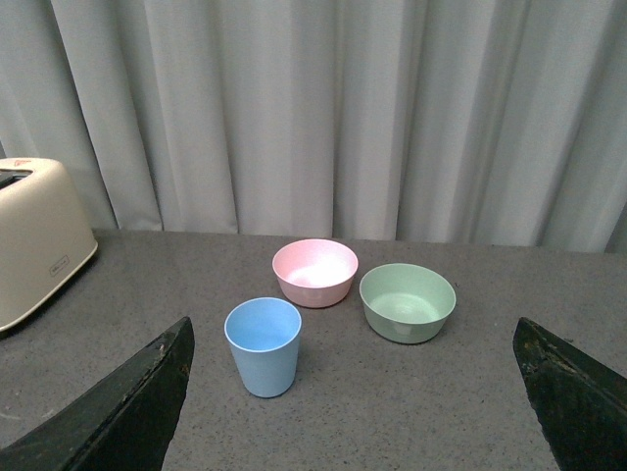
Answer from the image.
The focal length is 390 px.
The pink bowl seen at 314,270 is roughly 4.6 inches across.
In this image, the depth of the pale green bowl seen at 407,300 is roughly 21.4 inches.
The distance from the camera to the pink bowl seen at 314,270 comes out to 24.0 inches.
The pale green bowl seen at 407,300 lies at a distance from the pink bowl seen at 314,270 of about 5.8 inches.
